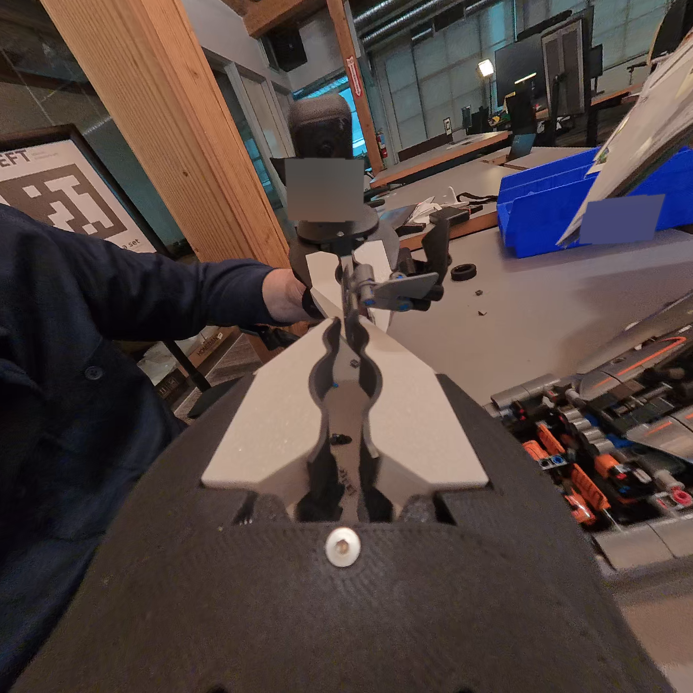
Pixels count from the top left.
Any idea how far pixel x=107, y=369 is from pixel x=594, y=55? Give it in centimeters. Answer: around 542.8 cm
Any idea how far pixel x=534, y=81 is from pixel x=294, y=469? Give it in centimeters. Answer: around 681.6 cm
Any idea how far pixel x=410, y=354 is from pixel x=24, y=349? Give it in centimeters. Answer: around 34.9 cm
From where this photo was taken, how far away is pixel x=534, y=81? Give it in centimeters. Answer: around 456.2 cm
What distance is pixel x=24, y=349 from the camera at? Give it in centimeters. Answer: around 26.1 cm
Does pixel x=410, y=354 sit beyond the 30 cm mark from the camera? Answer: nope
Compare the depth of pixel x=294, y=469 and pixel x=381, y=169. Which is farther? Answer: pixel x=381, y=169
